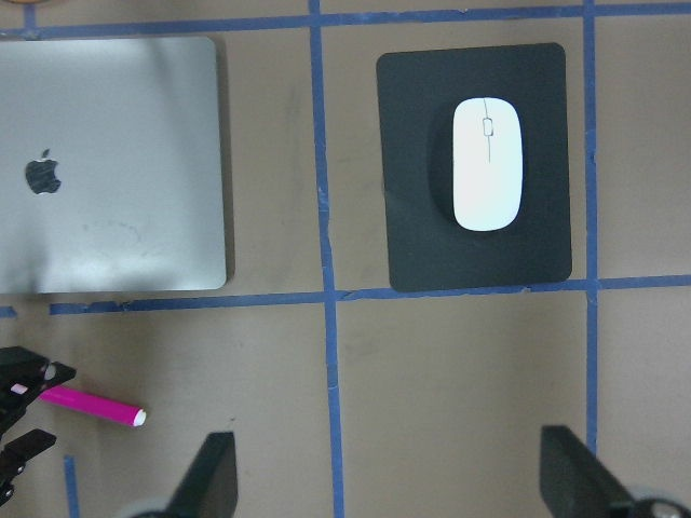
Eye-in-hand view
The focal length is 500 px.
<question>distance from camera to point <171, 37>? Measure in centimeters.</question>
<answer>42.6</answer>
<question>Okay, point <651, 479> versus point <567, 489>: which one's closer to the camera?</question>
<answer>point <567, 489></answer>
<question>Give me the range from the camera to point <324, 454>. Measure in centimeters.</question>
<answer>46.2</answer>
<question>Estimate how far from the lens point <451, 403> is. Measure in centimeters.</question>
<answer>46.0</answer>
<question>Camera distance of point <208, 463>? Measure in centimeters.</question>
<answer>12.5</answer>
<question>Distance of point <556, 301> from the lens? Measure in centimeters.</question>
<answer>45.4</answer>
